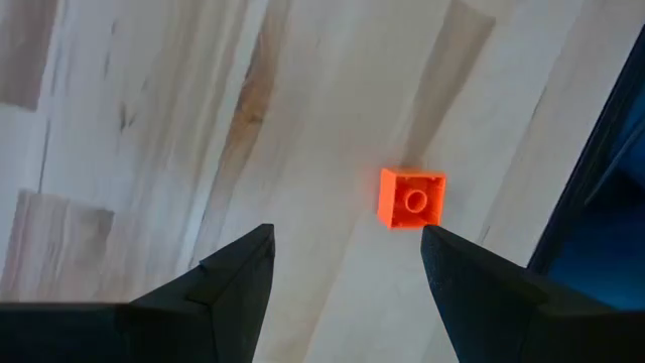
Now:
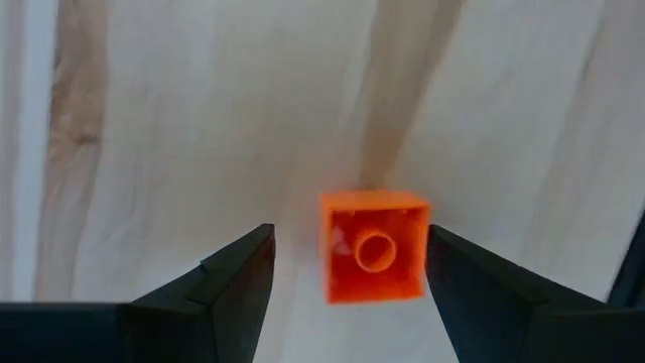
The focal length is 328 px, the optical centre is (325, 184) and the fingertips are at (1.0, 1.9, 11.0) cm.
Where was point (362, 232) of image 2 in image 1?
[408, 189]
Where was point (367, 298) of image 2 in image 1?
[411, 225]
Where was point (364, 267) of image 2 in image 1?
[409, 209]
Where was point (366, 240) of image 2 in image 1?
[411, 194]
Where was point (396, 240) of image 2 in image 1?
[427, 194]
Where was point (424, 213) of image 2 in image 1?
[442, 181]
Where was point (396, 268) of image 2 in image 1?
[426, 211]
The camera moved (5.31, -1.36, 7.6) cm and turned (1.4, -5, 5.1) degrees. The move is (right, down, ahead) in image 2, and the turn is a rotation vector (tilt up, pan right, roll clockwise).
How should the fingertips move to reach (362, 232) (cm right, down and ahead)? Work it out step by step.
In image 1: (408, 189)
Lens distortion: small
Corrected for the turn = (408, 189) rotated by (-1.4, 5, -5.1) degrees = (440, 188)
Parallax in x = 440 − 362 = 78 px
Pixels from centre = 440 − 325 = 115 px
Depth = (focal length × move right − pixels from centre × move ahead) ÷ parallax = (328 × 5.31 − 115 × 7.6) ÷ 78 = (1741.68 − 874) ÷ 78 = 867.68 ÷ 78 = 11.1 cm
Right of the camera = (x − centre x) × depth ÷ focal length = (362 − 325) × 11.1 ÷ 328 = 1.3 cm
Down from the camera = (y − centre y) × depth ÷ focal length = (232 − 184) × 11.1 ÷ 328 = 1.6 cm
From the fingertips = (right, down, depth) − fingertips = (1.3, 1.6, 11.1) − (1.0, 1.9, 11.0) = (0.3, -0.3, 0.1) cm
Is that point where the fingertips would close? yes
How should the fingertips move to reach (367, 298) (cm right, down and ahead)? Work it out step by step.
In image 1: (411, 225)
Lens distortion: small
Corrected for the turn = (411, 225) rotated by (-1.4, 5, -5.1) degrees = (446, 225)
Parallax in x = 446 − 367 = 79 px
Pixels from centre = 446 − 325 = 121 px
Depth = (focal length × move right − pixels from centre × move ahead) ÷ parallax = (328 × 5.31 − 121 × 7.6) ÷ 79 = (1741.68 − 919.6) ÷ 79 = 822.08 ÷ 79 = 10.4 cm
Right of the camera = (x − centre x) × depth ÷ focal length = (367 − 325) × 10.4 ÷ 328 = 1.3 cm
Down from the camera = (y − centre y) × depth ÷ focal length = (298 − 184) × 10.4 ÷ 328 = 3.6 cm
From the fingertips = (right, down, depth) − fingertips = (1.3, 3.6, 10.4) − (1.0, 1.9, 11.0) = (0.3, 1.7, -0.6) cm
Is that point where the fingertips would close? maybe
